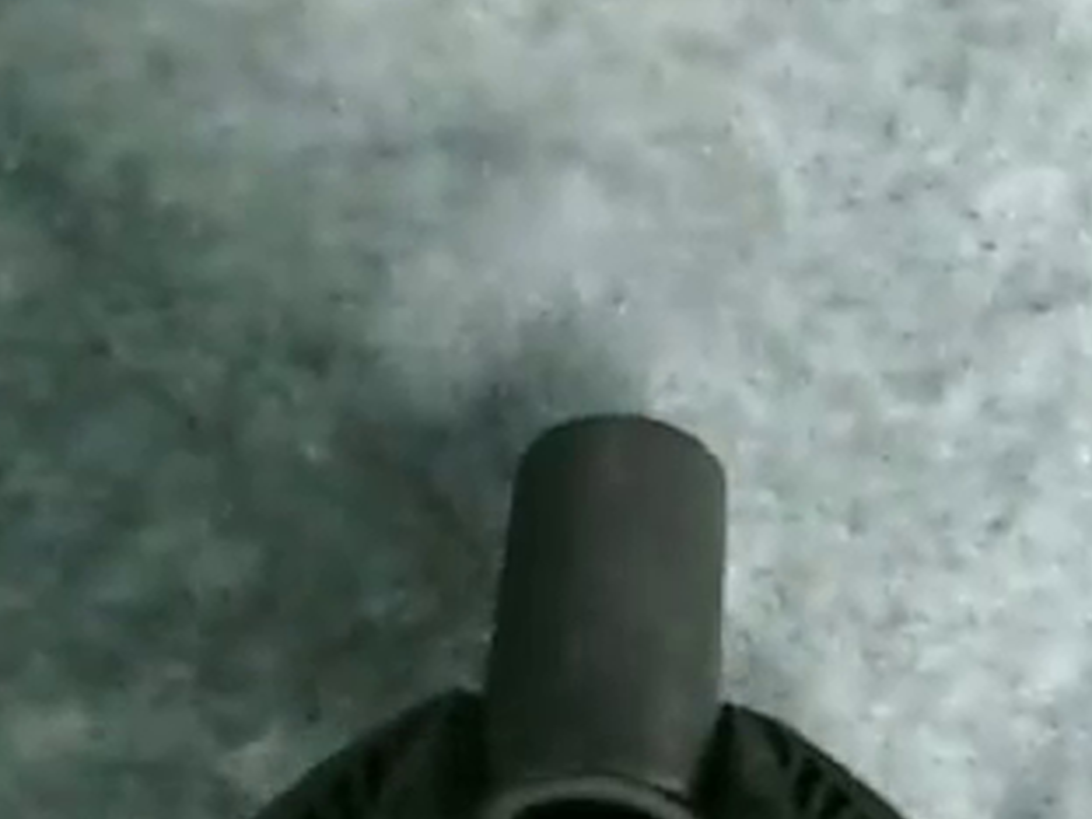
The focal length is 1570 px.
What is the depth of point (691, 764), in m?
0.118
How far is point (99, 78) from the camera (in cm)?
13.0
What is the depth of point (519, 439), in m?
0.140
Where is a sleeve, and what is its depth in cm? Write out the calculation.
Location: (610, 593)
Opposite edges: (493, 651), (720, 660)
Apparent size = √((720 - 493)² + (660 - 651)²) = 227 px
Physical size ≈ 1.8 cm
Depth = focal length · physical size / apparent size = 1570 · 1.8 / 227 = 12.4 cm
